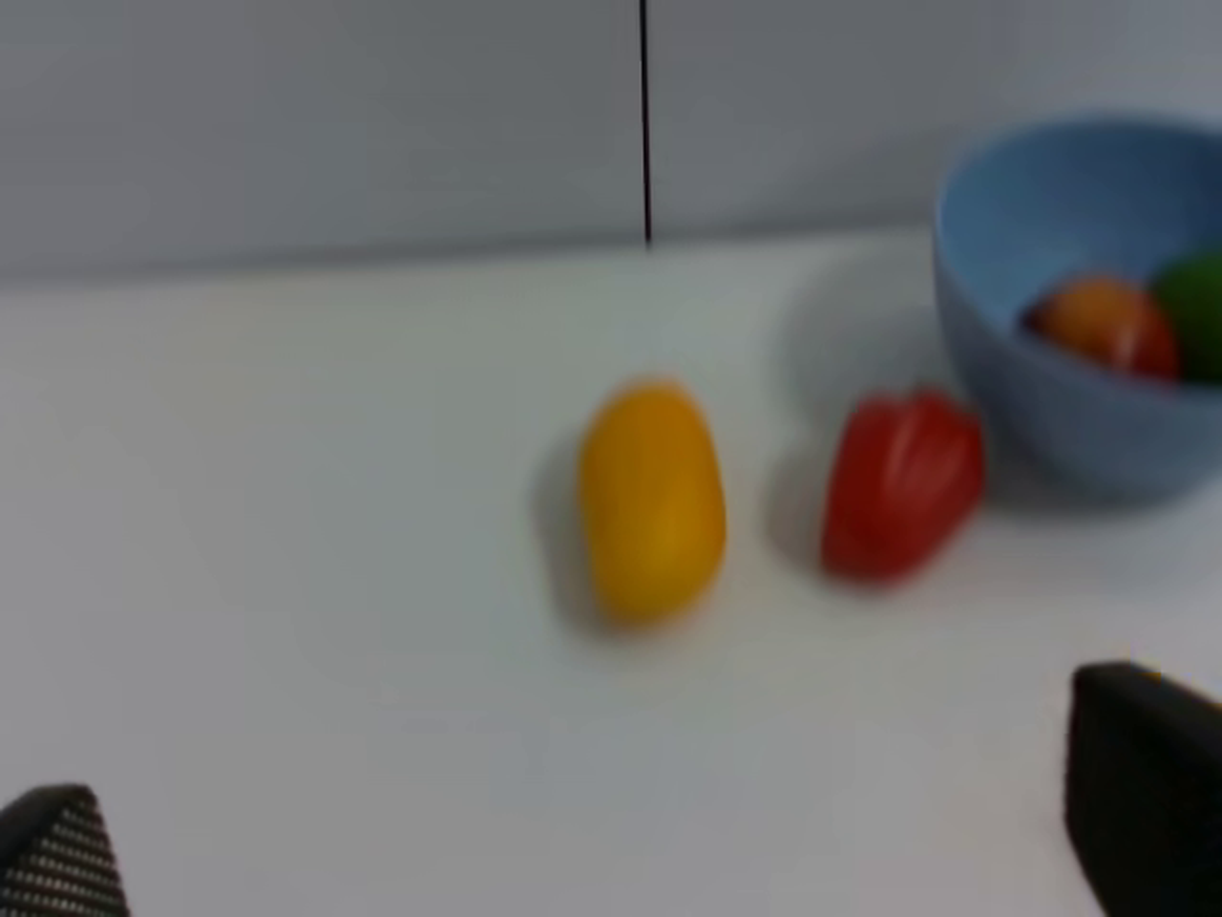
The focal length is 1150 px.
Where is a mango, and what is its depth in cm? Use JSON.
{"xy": [652, 501], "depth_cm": 42.4}
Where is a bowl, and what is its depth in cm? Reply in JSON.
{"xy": [1070, 411], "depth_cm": 42.0}
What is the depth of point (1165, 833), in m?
0.107
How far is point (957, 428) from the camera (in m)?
0.447
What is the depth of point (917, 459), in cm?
43.2
